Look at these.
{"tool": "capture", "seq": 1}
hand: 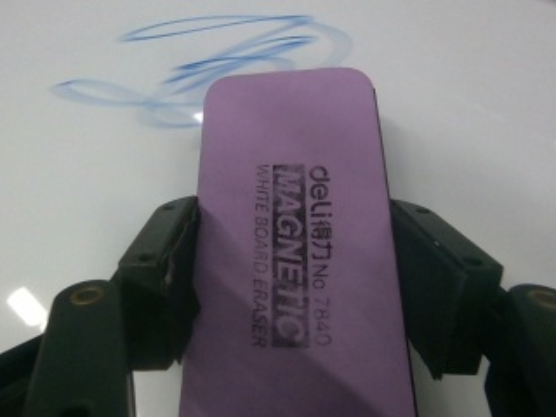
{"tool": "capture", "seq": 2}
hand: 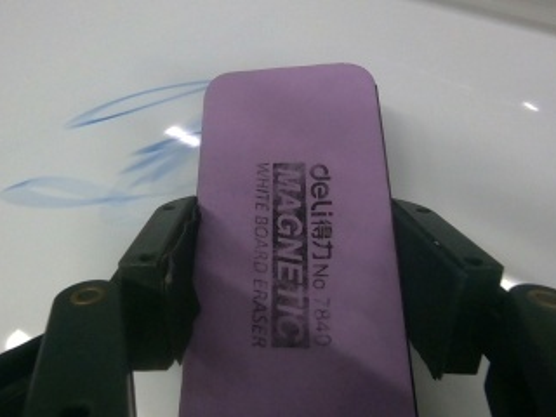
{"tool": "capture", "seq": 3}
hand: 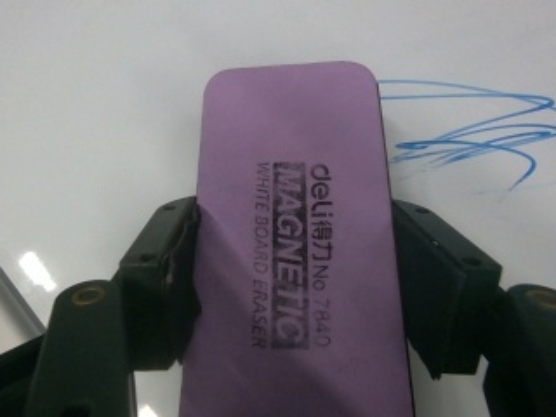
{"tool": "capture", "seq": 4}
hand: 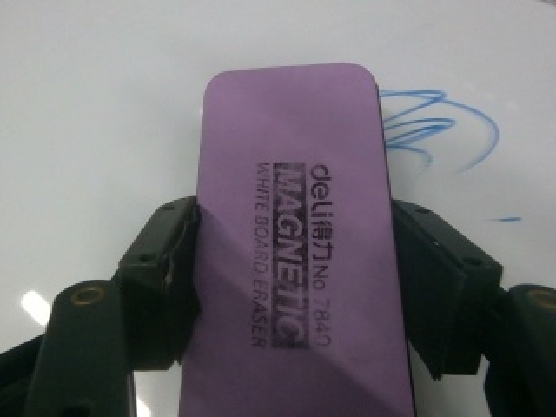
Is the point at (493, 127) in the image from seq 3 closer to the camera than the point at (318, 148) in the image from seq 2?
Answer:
No
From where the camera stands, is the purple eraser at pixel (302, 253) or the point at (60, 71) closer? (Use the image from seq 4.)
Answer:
purple eraser at pixel (302, 253)
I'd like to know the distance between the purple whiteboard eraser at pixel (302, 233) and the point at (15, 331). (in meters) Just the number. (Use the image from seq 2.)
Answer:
0.105
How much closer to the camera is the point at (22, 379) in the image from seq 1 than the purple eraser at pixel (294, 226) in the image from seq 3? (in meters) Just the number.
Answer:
0.026
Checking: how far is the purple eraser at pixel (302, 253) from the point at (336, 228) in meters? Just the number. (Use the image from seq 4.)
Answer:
0.009
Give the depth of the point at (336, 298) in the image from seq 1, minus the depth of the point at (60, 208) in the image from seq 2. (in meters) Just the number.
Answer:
-0.052
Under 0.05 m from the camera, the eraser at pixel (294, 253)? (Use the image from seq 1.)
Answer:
No
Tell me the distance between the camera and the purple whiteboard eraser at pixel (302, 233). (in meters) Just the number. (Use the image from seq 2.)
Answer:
0.086
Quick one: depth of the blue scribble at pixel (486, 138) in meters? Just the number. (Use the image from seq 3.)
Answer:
0.136
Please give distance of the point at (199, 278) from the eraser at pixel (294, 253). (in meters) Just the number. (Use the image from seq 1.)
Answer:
0.022
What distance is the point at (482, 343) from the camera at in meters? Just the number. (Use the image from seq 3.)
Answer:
0.073
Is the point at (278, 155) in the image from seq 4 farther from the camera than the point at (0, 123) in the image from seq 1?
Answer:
No
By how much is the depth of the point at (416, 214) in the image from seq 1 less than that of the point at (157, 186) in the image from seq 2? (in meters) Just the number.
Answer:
0.047
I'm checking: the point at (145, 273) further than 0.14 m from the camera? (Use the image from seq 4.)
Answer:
No
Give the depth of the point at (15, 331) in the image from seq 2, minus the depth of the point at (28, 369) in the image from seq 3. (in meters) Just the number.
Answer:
0.059
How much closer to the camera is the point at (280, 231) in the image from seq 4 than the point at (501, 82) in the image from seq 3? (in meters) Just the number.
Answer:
0.058
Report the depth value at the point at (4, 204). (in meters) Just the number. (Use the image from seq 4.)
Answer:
0.133
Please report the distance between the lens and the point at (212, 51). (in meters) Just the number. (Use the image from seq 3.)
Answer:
0.150
